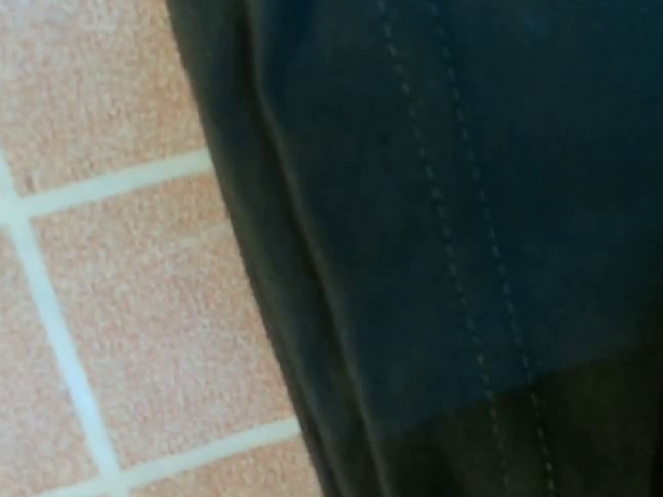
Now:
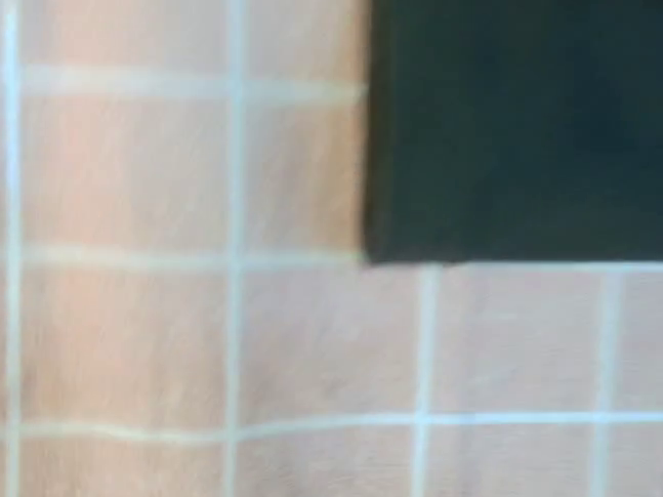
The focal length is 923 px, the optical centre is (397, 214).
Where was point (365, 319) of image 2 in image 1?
out of view
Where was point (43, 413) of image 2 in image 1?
out of view
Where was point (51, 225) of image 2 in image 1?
out of view
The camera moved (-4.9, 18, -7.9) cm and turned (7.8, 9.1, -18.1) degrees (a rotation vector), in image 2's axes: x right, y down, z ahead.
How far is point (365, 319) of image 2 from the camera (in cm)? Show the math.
Match in image 1: out of view, so can't triangulate
Estimated depth ≈ 21.8 cm
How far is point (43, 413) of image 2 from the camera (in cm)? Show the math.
Match in image 1: out of view, so can't triangulate
Estimated depth ≈ 20.1 cm
